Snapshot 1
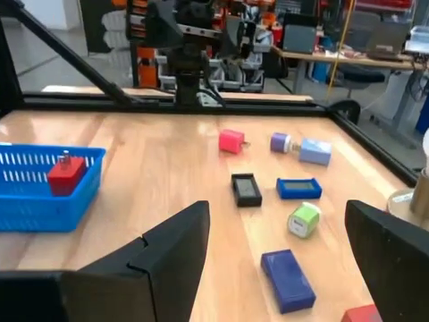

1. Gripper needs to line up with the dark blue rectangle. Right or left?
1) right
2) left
1
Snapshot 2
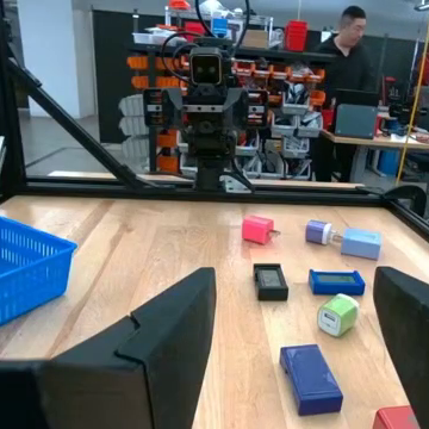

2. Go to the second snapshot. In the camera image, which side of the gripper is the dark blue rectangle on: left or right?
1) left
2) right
2
